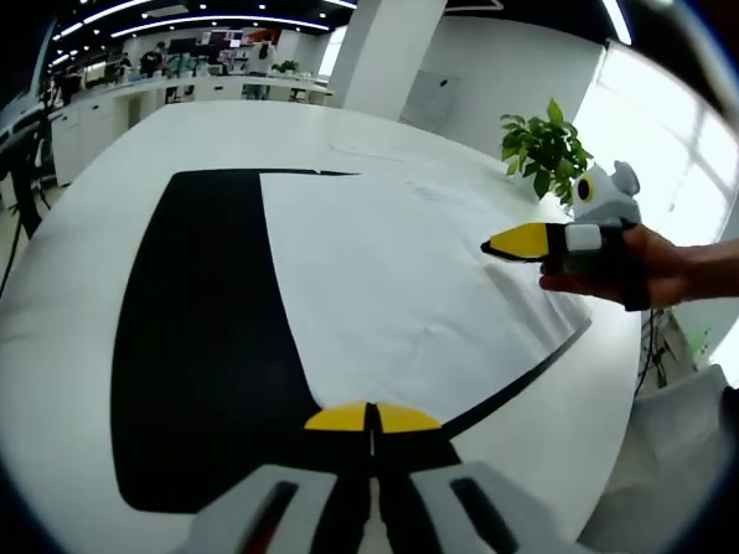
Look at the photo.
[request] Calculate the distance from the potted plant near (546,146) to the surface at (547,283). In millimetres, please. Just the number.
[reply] 753
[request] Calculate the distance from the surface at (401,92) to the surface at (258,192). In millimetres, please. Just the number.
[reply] 2998
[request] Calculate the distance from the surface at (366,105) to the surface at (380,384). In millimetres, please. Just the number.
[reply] 2976
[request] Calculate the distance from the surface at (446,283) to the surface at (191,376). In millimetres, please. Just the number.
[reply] 194
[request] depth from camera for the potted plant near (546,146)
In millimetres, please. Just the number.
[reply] 646
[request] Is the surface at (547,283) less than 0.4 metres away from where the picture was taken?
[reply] yep
